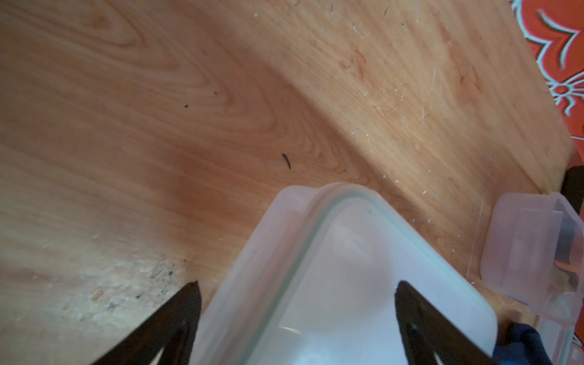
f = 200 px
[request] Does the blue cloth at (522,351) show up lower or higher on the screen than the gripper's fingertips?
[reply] In the picture, the blue cloth at (522,351) appears lower than the gripper's fingertips.
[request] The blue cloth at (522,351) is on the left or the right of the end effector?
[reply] Relative to the end effector, the blue cloth at (522,351) falls on the right.
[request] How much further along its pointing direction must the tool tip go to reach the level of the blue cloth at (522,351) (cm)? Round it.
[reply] The gripper's remaining advance to be level with the blue cloth at (522,351) is 9 centimeters.
